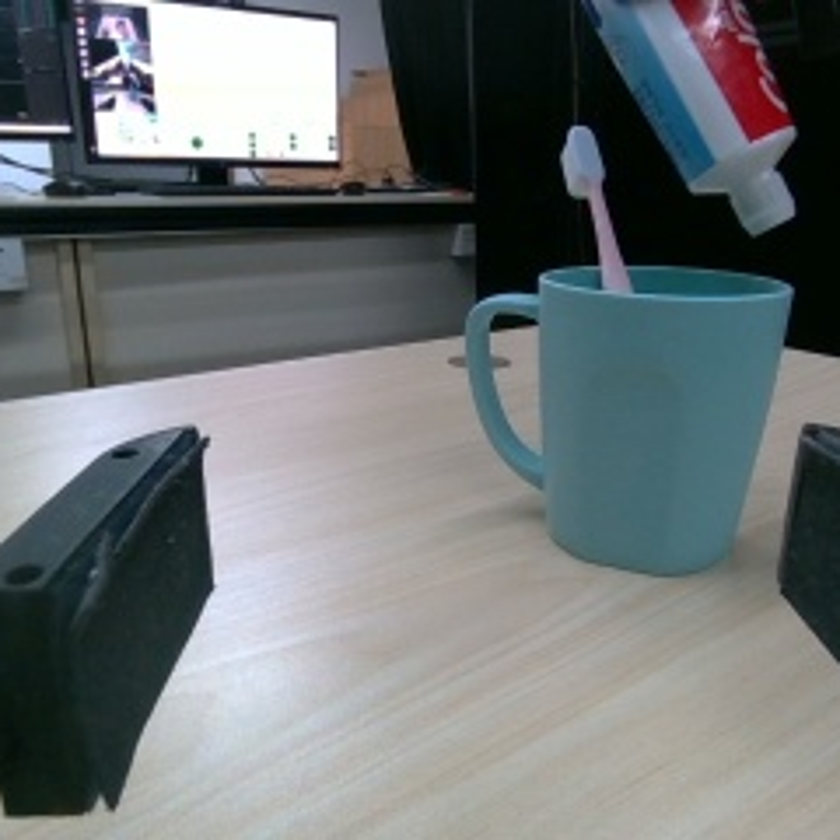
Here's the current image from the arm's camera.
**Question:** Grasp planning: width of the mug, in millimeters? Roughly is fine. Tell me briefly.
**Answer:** The mug: about 111 mm.

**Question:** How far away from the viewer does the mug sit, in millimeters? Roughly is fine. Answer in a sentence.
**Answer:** It's 250 mm away.

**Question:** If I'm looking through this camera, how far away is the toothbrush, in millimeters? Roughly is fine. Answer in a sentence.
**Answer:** The depth is 321 mm.

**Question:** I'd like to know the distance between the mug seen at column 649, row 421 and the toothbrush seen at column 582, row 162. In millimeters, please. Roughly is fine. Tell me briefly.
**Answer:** About 131 mm, straight-line.

